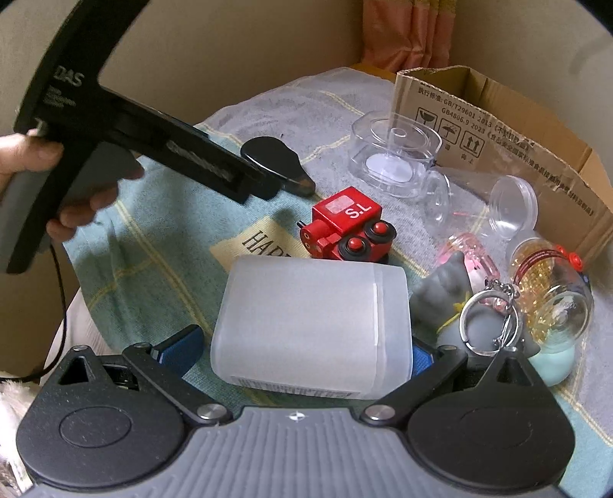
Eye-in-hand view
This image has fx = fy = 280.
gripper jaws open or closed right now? Open, jaws spread apart
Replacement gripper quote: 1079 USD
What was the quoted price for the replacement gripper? The replacement gripper was quoted at 1079 USD.
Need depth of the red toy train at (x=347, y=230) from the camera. ~160 mm.
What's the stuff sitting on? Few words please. A cloth-covered table
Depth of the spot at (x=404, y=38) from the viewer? ~494 mm.
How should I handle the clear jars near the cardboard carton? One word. Gently
